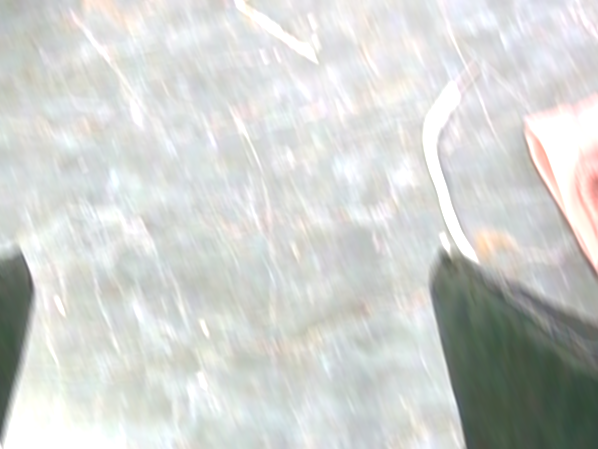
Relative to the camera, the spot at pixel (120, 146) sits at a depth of 0.372 metres.
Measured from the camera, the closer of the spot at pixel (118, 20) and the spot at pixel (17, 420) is the spot at pixel (17, 420).
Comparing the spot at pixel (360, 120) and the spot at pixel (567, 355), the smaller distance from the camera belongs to the spot at pixel (567, 355).
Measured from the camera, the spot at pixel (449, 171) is 0.367 metres away.
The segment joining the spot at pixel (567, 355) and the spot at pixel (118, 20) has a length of 0.359 metres.
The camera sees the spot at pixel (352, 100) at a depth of 0.380 metres.
